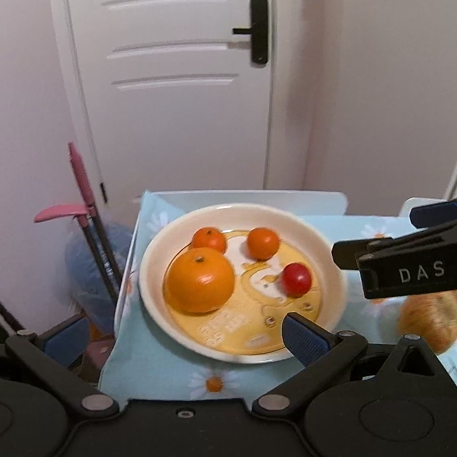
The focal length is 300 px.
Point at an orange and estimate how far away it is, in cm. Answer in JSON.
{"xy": [200, 279], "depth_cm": 24.9}
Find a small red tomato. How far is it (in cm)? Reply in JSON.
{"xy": [295, 277], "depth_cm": 27.3}
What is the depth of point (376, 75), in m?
0.584
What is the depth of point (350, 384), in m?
0.062
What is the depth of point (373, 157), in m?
0.692
